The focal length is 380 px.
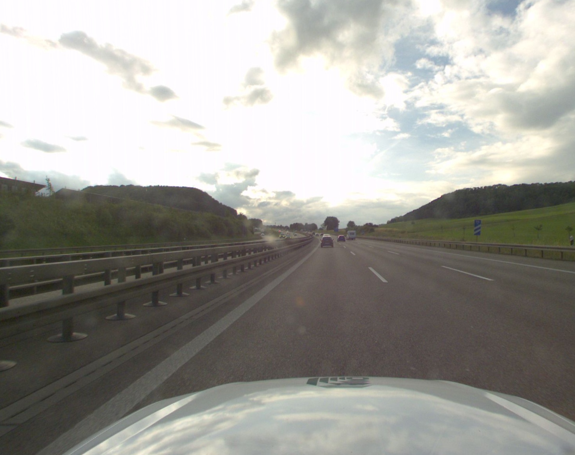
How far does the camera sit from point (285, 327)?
6.55 metres

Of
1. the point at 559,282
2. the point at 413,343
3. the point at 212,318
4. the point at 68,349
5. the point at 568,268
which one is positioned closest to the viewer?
the point at 413,343

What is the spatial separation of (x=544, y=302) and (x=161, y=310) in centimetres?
838

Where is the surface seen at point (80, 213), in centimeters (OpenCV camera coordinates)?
(-2462, -162, 4969)

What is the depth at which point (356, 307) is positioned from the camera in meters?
8.24

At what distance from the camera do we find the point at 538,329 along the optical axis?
224 inches

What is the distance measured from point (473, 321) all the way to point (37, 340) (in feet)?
22.8

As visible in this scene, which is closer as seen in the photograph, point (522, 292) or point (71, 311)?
point (71, 311)

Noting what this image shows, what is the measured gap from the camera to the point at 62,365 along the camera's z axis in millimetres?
4962

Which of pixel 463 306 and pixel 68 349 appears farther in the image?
pixel 463 306

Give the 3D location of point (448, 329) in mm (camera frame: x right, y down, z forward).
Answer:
(2631, 1642, 5882)

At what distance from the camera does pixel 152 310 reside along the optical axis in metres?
8.44

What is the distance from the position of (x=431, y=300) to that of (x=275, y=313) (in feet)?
12.3

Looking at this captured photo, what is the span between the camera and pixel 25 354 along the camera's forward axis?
5402 millimetres

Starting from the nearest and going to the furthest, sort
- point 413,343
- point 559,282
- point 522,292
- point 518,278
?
point 413,343, point 522,292, point 559,282, point 518,278

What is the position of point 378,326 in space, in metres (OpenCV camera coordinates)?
(1.60, 1.68, 6.40)

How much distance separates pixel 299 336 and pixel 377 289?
5.54 m

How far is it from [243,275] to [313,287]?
15.9 ft

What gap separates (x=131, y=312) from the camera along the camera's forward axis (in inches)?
320

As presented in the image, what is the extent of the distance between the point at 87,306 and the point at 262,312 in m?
3.22

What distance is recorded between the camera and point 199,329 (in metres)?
6.67

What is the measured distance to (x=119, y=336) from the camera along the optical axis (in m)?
6.33

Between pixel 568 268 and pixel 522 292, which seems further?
pixel 568 268
